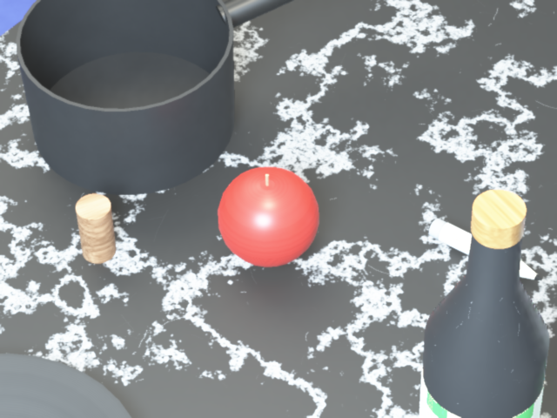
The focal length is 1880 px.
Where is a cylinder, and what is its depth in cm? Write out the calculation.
Pixel: (96, 228)
Opposite edges: (79, 231), (112, 226)
Apparent size = sqrt((112 - 79)**2 + (231 - 226)**2) = 33 px
True size ~ 2.5 cm
Distance = focal length * true size / apparent size = 1880 * 2.5 / 33 = 142.4 cm
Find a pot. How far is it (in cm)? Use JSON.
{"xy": [131, 74], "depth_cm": 157.4}
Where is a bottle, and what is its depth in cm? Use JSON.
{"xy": [486, 326], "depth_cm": 110.4}
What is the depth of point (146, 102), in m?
1.551
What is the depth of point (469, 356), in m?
1.115
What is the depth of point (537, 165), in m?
1.499
